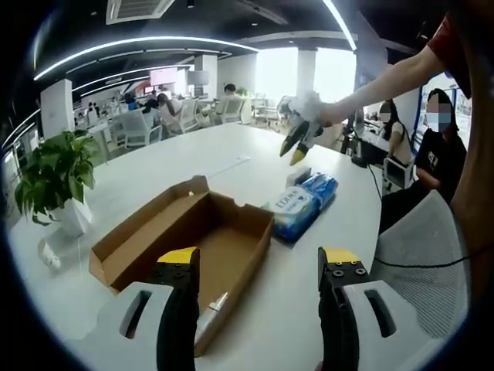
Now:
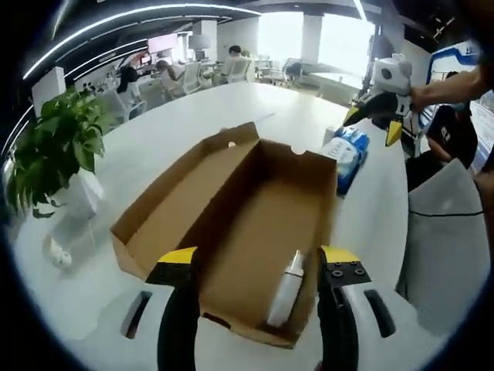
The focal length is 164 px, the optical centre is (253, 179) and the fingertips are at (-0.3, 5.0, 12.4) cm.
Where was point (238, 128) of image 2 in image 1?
[194, 180]
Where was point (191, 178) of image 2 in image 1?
[156, 220]
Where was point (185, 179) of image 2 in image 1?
[154, 218]
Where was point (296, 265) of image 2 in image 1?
[221, 303]
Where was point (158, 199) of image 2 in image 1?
[130, 232]
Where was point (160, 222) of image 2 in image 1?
[126, 250]
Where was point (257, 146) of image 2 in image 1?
[205, 197]
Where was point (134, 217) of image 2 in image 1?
[110, 243]
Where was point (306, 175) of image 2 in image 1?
[247, 225]
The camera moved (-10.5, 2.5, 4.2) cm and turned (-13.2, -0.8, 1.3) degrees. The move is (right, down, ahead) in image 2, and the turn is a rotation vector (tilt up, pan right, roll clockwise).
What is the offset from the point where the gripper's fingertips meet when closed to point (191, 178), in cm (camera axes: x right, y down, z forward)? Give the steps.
Same point in image 1: (156, 220)
Lens distortion: too large to triangulate
Depth ≈ 30.9 cm
Right of the camera ≈ -12.4 cm
Down from the camera ≈ 0.0 cm
From the fingertips = (right, down, depth) - fingertips = (-12.4, 0.0, 30.9) - (-0.3, 5.0, 12.4) = (-12.1, -5.0, 18.5) cm
Between the fingers? no
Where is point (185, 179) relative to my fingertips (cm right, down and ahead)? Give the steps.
Same point in image 1: (154, 218)
Lens distortion: too large to triangulate
Depth ≈ 32.0 cm
Right of the camera ≈ -14.2 cm
Down from the camera ≈ 0.1 cm
From the fingertips = (right, down, depth) - fingertips = (-14.2, 0.1, 32.0) - (-0.3, 5.0, 12.4) = (-13.9, -4.9, 19.6) cm
Between the fingers? no
